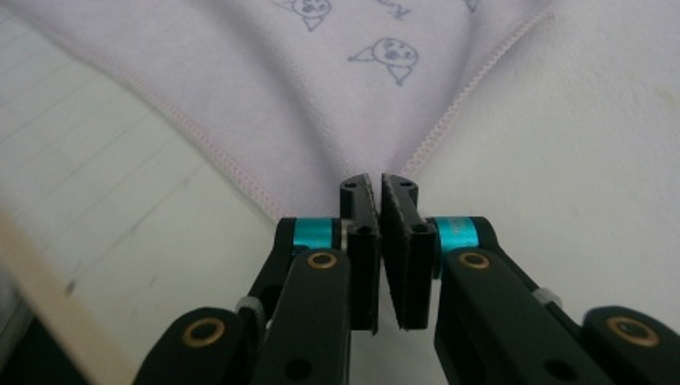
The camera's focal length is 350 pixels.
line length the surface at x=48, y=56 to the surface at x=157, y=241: 126 millimeters.
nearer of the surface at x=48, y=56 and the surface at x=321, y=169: The surface at x=321, y=169.
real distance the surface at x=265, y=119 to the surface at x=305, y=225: 63 millimeters.
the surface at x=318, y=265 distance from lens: 68 millimeters.
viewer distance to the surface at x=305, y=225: 84 millimeters.
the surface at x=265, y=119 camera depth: 132 millimeters.
